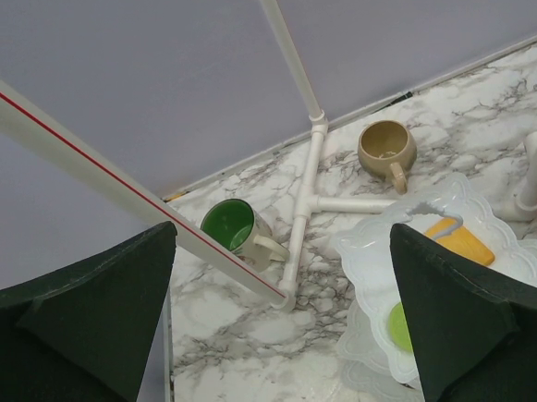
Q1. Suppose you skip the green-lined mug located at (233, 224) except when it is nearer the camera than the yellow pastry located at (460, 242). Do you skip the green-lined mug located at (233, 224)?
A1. Yes

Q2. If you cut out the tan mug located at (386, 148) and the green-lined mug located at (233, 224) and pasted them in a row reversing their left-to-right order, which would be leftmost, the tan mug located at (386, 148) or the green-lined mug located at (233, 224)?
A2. The tan mug

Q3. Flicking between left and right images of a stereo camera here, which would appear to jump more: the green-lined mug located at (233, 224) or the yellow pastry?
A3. The yellow pastry

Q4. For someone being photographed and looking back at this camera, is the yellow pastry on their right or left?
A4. Left

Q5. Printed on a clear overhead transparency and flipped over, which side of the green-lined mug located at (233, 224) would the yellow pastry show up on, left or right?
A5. Left

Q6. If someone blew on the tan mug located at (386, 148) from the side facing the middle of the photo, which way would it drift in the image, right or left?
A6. Right

